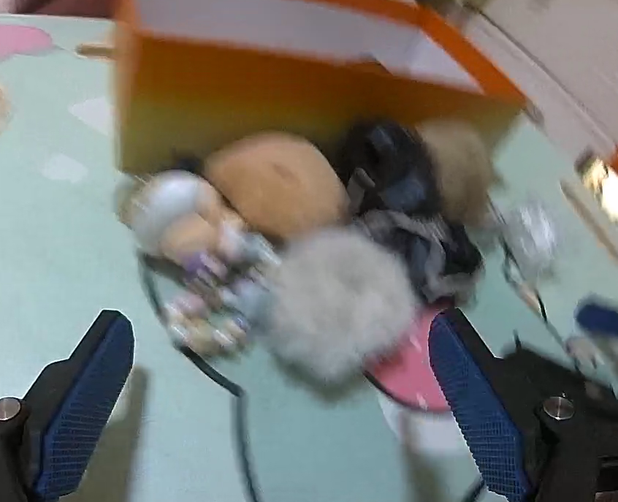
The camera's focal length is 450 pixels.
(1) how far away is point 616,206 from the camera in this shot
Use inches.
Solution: 26.3 in
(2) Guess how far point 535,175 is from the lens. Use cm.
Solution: 33.9 cm
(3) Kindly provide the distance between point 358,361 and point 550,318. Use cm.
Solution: 14.7 cm
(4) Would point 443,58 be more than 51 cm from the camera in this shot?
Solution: No
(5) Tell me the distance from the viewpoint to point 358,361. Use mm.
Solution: 141 mm
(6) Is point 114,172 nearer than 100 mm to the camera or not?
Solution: No
